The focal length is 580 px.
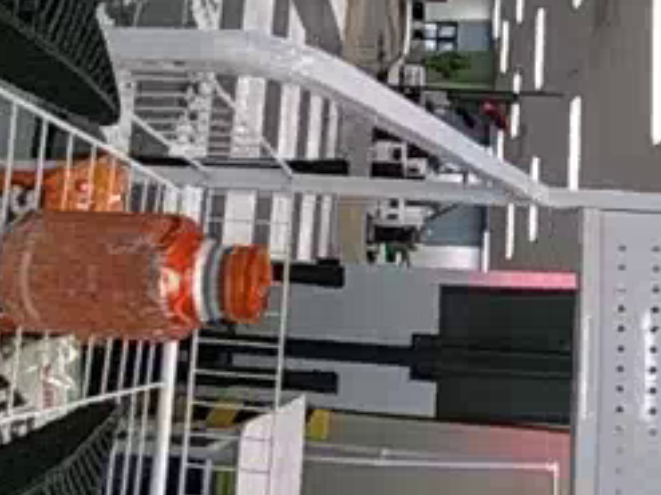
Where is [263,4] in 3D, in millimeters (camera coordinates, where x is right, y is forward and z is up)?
(-405, 3587, 1490)

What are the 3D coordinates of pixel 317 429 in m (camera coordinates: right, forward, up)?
(-0.046, 2.047, -0.648)

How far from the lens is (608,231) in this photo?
464mm

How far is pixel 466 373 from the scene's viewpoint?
52.24 inches

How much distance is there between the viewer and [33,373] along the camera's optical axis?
490mm

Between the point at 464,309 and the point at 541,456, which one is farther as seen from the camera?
the point at 541,456

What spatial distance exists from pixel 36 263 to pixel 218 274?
87 millimetres

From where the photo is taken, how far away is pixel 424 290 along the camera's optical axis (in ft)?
6.314

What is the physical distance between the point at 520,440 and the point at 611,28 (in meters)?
4.302

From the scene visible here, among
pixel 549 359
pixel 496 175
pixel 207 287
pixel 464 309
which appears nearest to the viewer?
pixel 207 287

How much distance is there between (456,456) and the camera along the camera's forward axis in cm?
197.8

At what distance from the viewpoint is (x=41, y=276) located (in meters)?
0.282

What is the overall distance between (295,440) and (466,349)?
1.813ft

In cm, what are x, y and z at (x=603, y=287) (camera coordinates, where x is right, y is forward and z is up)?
(21.9, 45.7, -3.2)

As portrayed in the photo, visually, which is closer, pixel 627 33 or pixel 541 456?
pixel 541 456

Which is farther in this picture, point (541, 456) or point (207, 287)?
point (541, 456)

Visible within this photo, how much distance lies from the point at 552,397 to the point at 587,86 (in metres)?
4.898

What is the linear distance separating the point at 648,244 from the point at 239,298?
34.8cm

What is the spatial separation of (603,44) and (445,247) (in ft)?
15.174

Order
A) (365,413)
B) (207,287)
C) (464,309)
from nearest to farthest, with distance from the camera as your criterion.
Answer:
(207,287) → (464,309) → (365,413)

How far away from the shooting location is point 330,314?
1.976m

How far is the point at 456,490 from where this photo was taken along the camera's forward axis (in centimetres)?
195.9

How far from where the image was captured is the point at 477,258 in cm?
915.3
